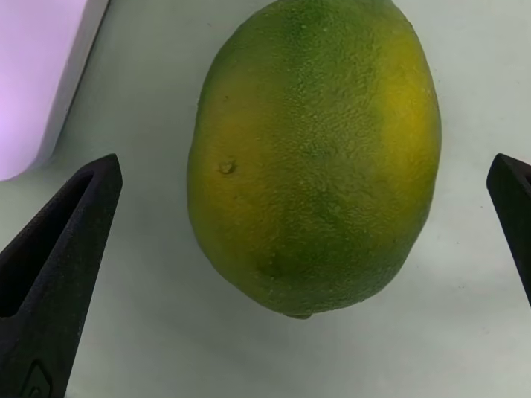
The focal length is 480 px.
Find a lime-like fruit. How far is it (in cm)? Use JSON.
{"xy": [314, 143], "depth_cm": 9.5}
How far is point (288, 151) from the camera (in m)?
0.096
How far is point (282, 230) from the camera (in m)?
0.098
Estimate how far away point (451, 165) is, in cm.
16.2
